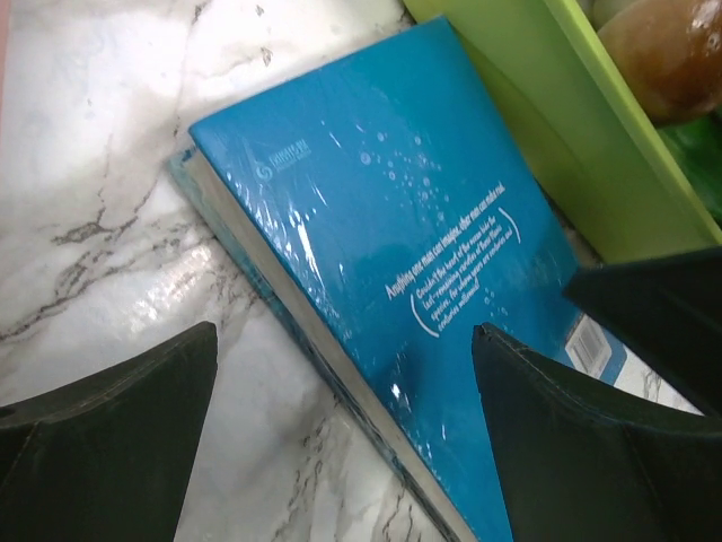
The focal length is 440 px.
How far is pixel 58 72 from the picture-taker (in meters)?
0.141

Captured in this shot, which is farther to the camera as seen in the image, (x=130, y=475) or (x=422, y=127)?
(x=422, y=127)

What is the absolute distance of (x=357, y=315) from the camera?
0.521ft

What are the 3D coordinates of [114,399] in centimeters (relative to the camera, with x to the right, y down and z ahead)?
(-5.0, 2.4, 8.7)

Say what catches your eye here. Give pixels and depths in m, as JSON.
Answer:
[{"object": "book", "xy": [416, 248], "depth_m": 0.179}]

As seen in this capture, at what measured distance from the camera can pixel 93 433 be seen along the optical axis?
0.264 feet

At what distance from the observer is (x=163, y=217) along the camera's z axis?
0.498 ft

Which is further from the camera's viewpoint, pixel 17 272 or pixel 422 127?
pixel 422 127

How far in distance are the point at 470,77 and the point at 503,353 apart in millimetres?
157

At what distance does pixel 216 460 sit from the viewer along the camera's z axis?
5.83 inches

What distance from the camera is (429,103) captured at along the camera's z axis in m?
0.198

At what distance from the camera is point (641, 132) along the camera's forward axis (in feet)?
0.641

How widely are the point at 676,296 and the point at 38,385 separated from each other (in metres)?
0.207

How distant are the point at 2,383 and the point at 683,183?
0.276 metres

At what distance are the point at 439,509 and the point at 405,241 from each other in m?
0.112

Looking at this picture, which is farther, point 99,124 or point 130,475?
point 99,124

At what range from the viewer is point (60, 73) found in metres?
0.141

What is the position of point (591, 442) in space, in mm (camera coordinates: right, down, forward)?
(38, 27, 72)
